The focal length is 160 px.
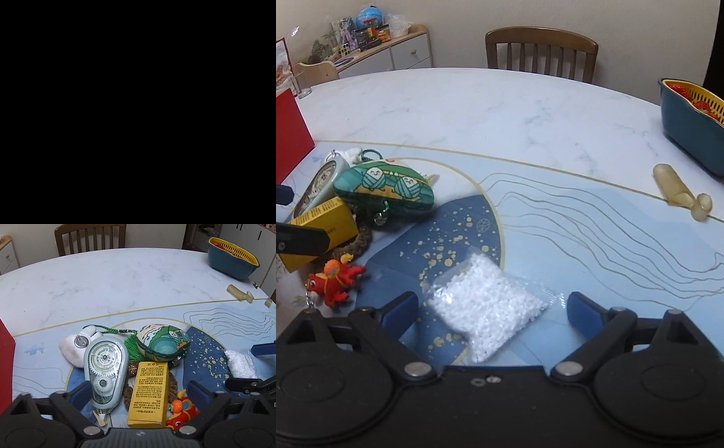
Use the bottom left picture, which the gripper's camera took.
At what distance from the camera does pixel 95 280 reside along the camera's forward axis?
12.96 inches

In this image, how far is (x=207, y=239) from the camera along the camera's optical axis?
220.4 centimetres

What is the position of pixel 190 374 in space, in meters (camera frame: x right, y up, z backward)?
(0.069, -0.050, -0.202)

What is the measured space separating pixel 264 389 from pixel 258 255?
2165 millimetres

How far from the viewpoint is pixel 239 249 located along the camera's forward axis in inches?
16.84

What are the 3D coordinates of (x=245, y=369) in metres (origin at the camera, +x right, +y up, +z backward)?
(0.152, -0.047, -0.192)

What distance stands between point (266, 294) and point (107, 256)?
493mm

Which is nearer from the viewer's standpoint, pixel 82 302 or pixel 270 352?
pixel 270 352

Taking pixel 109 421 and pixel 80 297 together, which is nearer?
pixel 109 421

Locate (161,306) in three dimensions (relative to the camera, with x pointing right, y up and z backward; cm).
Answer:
(4.2, 5.2, -28.5)

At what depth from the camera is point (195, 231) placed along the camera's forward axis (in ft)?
7.891

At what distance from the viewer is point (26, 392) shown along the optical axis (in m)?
0.167

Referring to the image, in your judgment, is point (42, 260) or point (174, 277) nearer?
point (174, 277)

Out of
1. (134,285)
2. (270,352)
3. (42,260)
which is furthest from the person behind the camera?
(42,260)

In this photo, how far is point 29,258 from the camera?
85.8 cm

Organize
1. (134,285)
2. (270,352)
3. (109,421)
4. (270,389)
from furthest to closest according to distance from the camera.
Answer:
(134,285)
(270,352)
(109,421)
(270,389)

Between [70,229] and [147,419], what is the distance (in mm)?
1057

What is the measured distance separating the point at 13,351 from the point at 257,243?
92.80 inches

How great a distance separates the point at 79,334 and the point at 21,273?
0.367m

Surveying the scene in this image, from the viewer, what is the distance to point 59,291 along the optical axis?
30.2 cm

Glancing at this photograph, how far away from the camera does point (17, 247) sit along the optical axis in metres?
0.755

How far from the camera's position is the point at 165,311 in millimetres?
278

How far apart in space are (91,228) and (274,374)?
1136 mm
